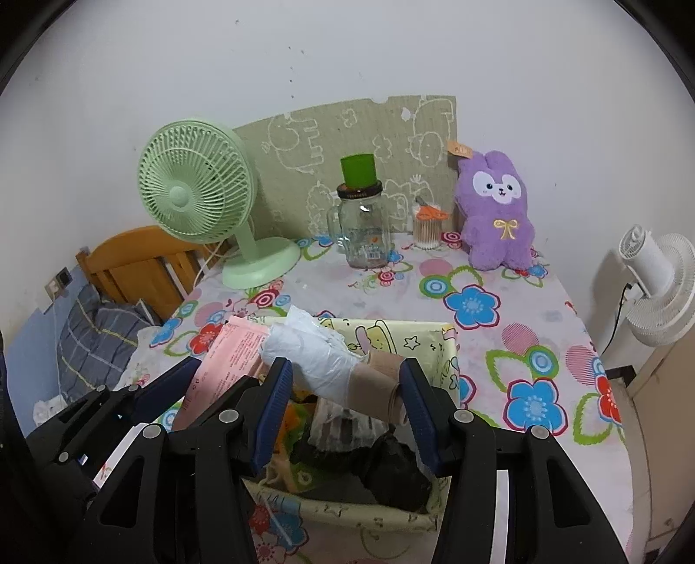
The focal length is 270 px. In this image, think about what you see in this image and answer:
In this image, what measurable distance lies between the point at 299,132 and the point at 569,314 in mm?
572

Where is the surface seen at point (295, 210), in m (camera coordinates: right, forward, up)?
(-0.111, 0.566, 0.194)

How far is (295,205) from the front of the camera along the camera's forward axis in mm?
558

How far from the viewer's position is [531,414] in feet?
0.680

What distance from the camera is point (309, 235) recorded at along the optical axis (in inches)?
23.66

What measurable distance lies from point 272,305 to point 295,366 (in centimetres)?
30.9

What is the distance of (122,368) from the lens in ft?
2.076

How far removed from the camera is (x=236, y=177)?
0.326 m

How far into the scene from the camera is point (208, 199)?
1.082ft

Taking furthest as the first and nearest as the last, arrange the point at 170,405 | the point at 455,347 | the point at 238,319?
the point at 455,347 → the point at 238,319 → the point at 170,405

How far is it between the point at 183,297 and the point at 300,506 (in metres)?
0.916

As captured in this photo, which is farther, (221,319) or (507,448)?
(221,319)

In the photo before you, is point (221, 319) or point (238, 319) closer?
point (238, 319)

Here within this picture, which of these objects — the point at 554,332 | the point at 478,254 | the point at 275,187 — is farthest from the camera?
the point at 275,187

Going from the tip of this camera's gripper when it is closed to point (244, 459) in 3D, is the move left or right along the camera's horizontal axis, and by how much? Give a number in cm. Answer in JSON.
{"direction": "left", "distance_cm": 3.0}

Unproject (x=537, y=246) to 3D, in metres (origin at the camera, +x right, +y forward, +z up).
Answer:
(0.444, 0.497, 0.118)

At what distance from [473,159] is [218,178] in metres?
0.420

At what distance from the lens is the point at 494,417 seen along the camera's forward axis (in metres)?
0.219

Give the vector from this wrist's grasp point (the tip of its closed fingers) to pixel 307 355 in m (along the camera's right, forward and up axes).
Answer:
(-0.020, 0.001, 0.008)

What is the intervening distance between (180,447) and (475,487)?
0.085 meters

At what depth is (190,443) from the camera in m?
0.065

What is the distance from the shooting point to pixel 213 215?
34.9 cm

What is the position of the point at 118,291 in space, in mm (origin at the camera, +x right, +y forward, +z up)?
(-1016, 875, 25)

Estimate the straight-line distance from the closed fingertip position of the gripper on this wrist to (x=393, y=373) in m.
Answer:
0.023

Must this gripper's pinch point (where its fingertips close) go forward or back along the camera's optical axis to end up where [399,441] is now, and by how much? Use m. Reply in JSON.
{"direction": "forward", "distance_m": 0.034}

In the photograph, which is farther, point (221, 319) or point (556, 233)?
point (556, 233)

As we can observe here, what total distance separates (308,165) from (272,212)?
0.144 metres
